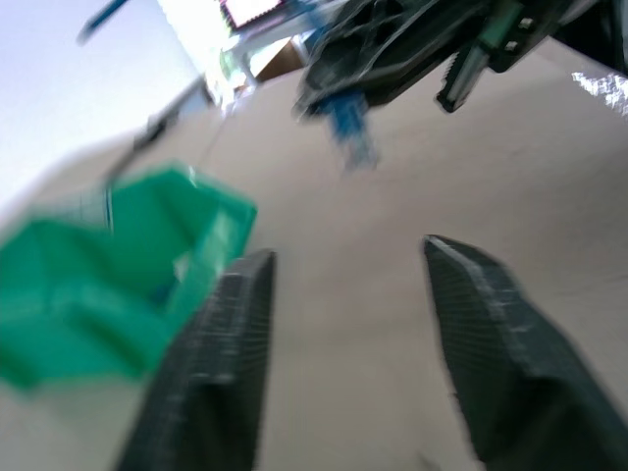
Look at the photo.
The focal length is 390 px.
[INFO] the point at 497,30 camera distance: 5.0 inches.
[INFO] depth reading for the point at 177,195: 10.6 inches.
[INFO] the point at 177,195 to the point at 216,312 straight line: 8.7 inches.
[INFO] range to the point at 452,361: 3.2 inches.
[INFO] depth of the point at 484,52: 5.3 inches.
[INFO] the point at 497,149 → the point at 452,361 length: 8.5 inches.
[INFO] foreground pick, the point at 497,149 vs the point at 507,342: The point at 507,342.
[INFO] the point at 497,30 ↔ the point at 507,342 distance: 4.4 inches.
